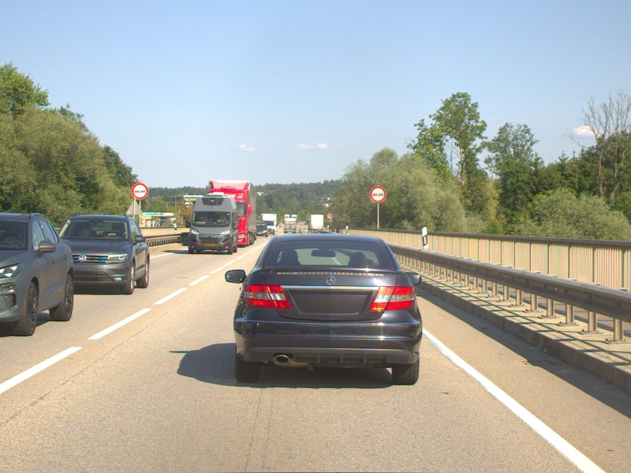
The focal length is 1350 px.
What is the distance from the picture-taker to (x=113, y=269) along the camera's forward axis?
27.0m

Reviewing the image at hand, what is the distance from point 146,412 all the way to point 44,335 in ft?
22.0

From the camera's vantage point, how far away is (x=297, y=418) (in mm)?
10812

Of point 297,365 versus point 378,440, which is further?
point 297,365

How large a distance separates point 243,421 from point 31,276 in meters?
7.32

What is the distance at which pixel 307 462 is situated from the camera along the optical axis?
8.74 meters

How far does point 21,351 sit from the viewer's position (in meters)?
15.8

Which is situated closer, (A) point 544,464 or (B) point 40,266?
(A) point 544,464

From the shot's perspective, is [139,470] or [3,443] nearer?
[139,470]

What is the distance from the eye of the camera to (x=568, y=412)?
11.3 m

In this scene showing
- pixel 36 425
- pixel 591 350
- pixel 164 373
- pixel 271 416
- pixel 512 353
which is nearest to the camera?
pixel 36 425

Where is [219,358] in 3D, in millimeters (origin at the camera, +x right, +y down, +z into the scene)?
(-1108, 1386, 15507)

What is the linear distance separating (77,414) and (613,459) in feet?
13.9

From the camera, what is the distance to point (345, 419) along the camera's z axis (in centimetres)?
1078

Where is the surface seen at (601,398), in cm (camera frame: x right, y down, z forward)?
(260, 146, 1230)

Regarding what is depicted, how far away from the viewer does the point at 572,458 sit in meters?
8.99

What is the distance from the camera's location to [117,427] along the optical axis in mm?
10146

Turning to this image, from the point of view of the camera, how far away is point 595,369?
545 inches

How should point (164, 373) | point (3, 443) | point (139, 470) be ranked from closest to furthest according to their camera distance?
point (139, 470), point (3, 443), point (164, 373)

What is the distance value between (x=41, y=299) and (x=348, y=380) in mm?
7058

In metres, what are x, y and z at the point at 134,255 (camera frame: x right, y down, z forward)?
(-3.66, 0.38, 27.30)

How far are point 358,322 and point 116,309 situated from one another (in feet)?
43.2

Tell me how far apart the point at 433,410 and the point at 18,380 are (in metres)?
4.13
